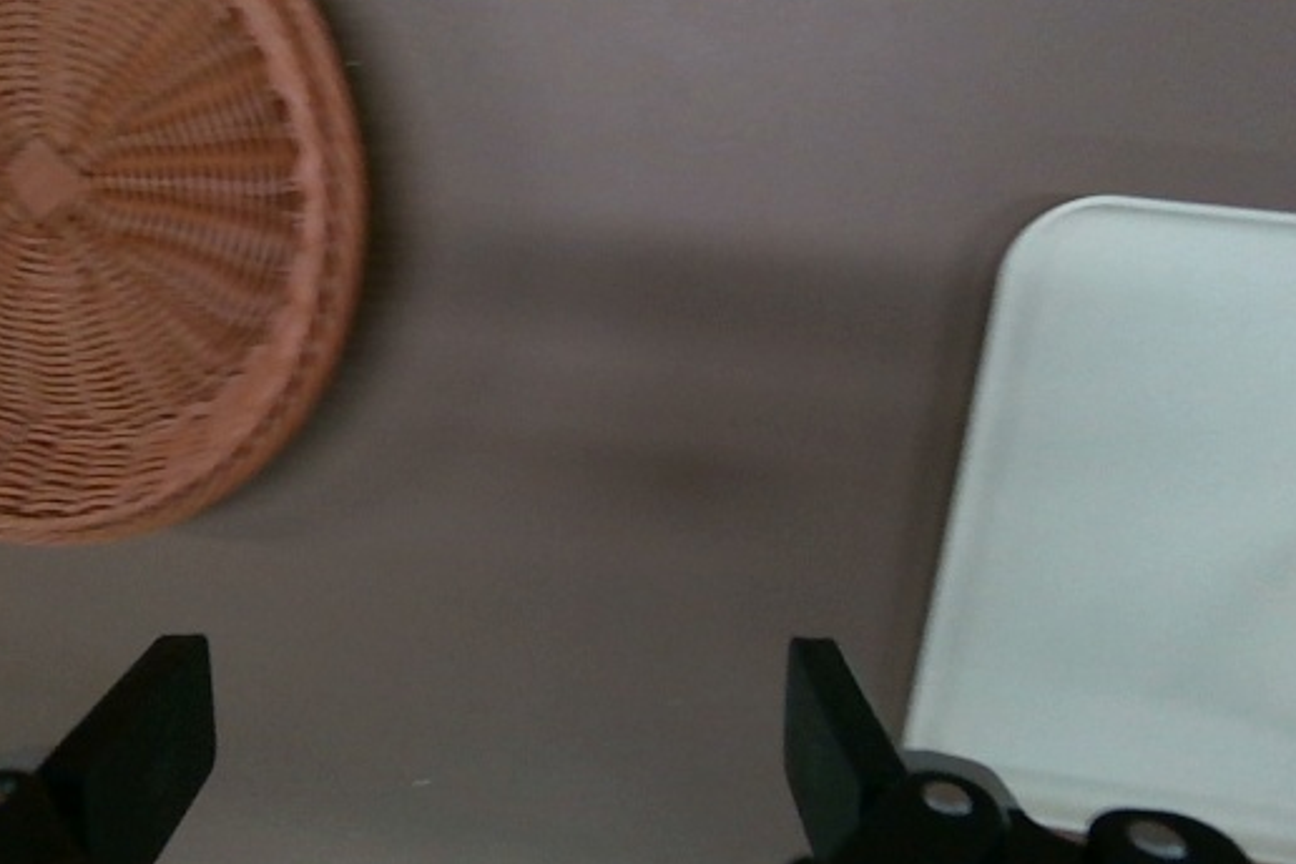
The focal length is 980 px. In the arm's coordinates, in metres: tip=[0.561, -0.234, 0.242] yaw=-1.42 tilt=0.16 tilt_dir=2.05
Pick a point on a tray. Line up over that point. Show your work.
Tray: at (1176, 475)
Spot straight below the gripper: (638, 337)
Error right in the picture: about 0.210 m
Error up in the picture: about -0.050 m
Picture right, in the arm's axes = (cos(yaw), sin(yaw)) = (cos(-1.42), sin(-1.42)) = (0.150, -0.989)
Picture up, in the arm's axes = (-sin(yaw), cos(yaw)) = (0.989, 0.150)
Move = error right * picture right + error up * picture up = 0.210 * (0.150, -0.989) + (-0.050) * (0.989, 0.150) = (-0.018, -0.215) m
New position = tip + move = (0.561, -0.234) + (-0.018, -0.215) = (0.543, -0.449) m
Distance to move = sqrt((-0.018)^2 + (-0.215)^2) = 0.216 m
Lined up before the move (within 0.02 m)? 0.216 >= 0.02, so no
